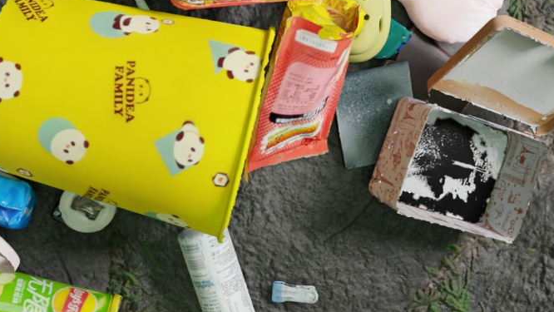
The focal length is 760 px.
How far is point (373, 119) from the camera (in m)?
0.902
